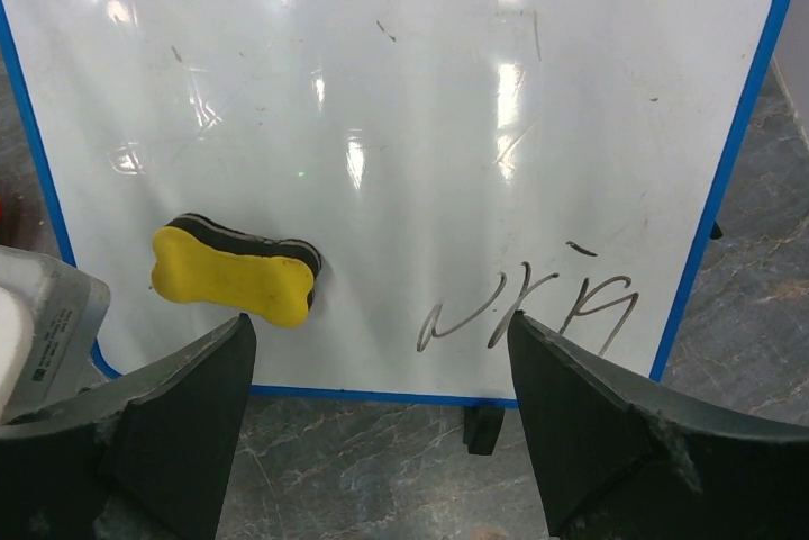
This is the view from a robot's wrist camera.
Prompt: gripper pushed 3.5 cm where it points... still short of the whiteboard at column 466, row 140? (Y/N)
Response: Y

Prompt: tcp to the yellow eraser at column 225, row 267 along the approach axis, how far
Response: Around 5.0 cm forward.

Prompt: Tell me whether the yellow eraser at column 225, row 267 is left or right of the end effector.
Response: I'm going with left.

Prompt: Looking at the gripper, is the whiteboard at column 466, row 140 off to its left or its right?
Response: Right, judging by the image.

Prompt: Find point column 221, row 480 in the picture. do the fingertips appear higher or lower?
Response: The fingertips are higher in the picture.

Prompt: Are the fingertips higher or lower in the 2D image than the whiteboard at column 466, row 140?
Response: The fingertips are lower in the 2D image.

